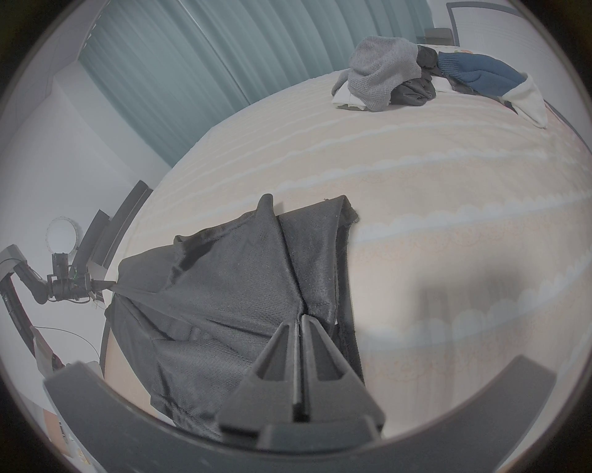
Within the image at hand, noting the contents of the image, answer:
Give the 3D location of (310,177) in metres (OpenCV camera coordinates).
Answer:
(0.017, -0.067, 0.176)

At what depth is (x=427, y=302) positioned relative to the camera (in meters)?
0.07

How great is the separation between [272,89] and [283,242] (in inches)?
60.37

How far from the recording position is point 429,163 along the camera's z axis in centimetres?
12.2

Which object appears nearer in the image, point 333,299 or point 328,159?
point 333,299

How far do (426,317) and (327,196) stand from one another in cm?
12.7

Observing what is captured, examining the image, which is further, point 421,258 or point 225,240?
point 225,240

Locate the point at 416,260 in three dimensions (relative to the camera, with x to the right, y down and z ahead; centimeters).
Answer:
(8.1, 1.6, 9.1)

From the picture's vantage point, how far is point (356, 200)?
136 millimetres

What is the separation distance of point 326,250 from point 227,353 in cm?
10.5

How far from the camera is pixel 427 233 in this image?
0.10m

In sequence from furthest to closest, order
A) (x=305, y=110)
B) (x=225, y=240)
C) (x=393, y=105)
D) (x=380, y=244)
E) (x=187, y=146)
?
1. (x=187, y=146)
2. (x=305, y=110)
3. (x=393, y=105)
4. (x=225, y=240)
5. (x=380, y=244)

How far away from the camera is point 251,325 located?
0.10 m

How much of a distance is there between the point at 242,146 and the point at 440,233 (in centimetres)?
41.6

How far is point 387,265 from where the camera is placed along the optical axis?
0.324 feet

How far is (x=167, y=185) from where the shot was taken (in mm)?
577

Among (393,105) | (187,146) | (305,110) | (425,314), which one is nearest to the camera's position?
(425,314)

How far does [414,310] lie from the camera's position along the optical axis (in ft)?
0.25

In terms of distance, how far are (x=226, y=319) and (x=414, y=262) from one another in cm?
14.4

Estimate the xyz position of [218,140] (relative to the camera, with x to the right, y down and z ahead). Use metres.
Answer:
(-0.322, -0.400, 0.563)

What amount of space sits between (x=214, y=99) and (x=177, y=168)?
982mm

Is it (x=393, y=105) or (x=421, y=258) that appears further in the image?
(x=393, y=105)

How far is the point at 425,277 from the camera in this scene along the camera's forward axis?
0.08m
